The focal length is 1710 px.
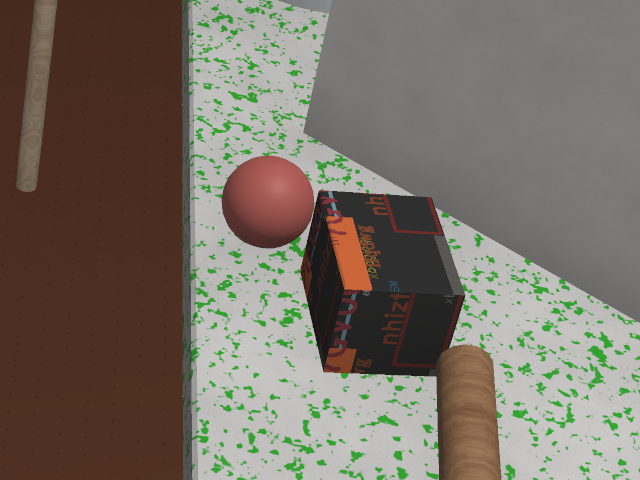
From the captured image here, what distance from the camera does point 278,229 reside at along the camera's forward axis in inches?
30.36

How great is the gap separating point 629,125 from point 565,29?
5.2cm

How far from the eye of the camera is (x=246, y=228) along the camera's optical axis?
772 millimetres

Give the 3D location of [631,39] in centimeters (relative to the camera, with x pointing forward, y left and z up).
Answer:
(74.6, -13.6, 8.8)

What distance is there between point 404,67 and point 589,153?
0.337ft

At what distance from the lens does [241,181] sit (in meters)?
0.772

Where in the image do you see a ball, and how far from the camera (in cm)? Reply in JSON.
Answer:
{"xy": [267, 202], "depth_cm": 76.6}

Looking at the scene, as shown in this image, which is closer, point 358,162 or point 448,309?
point 448,309

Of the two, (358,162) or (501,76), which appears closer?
(501,76)

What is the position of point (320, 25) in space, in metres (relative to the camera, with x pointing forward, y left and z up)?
(0.974, 0.000, 0.122)

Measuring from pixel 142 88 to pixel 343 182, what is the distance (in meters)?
1.730

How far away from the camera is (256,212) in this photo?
767 mm

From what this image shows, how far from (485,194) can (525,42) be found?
85 millimetres

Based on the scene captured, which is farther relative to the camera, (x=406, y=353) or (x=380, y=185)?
(x=380, y=185)

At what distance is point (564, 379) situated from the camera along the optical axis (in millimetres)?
759

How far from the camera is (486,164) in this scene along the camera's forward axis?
0.819 metres

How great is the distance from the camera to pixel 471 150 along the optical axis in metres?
0.821

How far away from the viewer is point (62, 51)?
2587 millimetres
